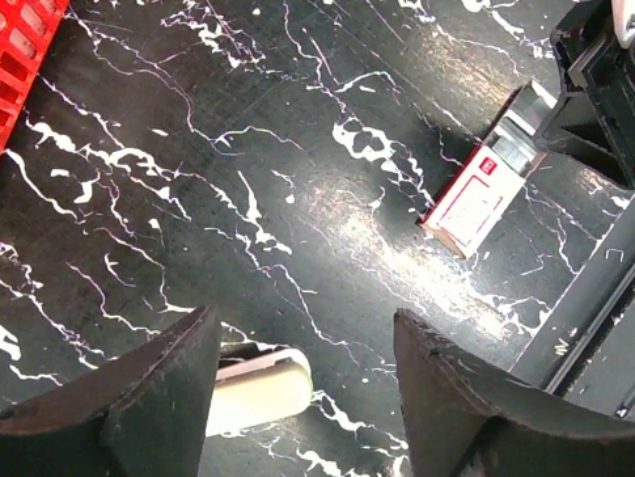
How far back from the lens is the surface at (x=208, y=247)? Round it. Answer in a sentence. The surface at (x=208, y=247) lies at roughly 0.34 m from the camera.
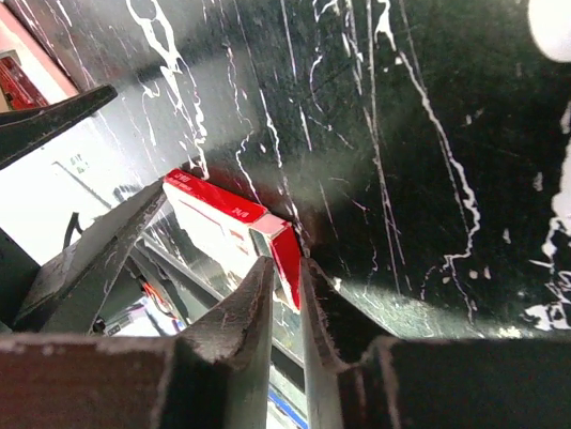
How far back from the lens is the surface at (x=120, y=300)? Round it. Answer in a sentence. The surface at (x=120, y=300) lies at roughly 0.45 m from the camera.
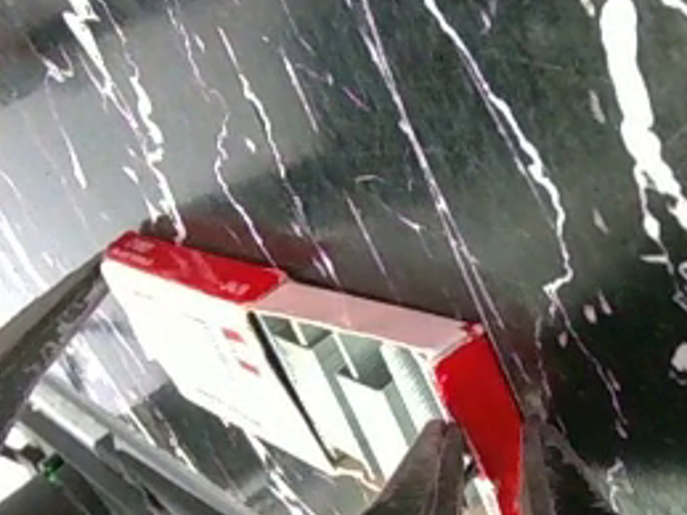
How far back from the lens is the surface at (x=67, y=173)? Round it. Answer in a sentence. The surface at (x=67, y=173) lies at roughly 0.26 m from the camera.
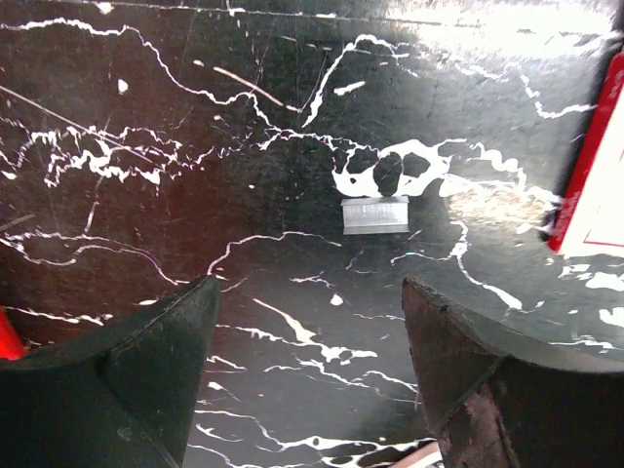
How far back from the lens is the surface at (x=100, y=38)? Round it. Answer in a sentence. The surface at (x=100, y=38) lies at roughly 0.14 m from the camera.
